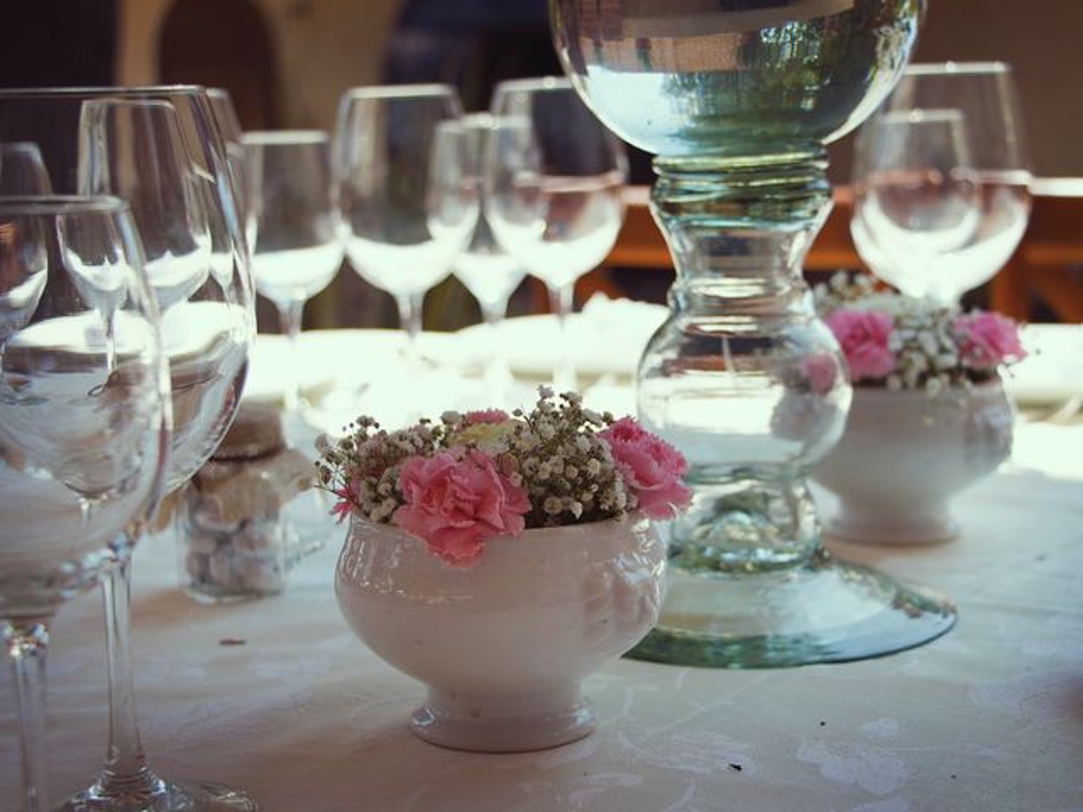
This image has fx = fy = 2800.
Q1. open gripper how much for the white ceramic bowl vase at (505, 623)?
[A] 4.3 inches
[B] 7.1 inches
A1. [A]

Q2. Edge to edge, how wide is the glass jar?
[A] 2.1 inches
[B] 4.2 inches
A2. [A]

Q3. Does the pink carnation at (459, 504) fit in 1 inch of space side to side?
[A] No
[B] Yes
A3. [A]

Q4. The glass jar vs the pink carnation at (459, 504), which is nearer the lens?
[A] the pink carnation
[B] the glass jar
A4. [A]

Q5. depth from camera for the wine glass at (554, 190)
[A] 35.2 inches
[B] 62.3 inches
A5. [B]

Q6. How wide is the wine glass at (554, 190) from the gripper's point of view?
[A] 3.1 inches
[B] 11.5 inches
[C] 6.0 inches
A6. [A]

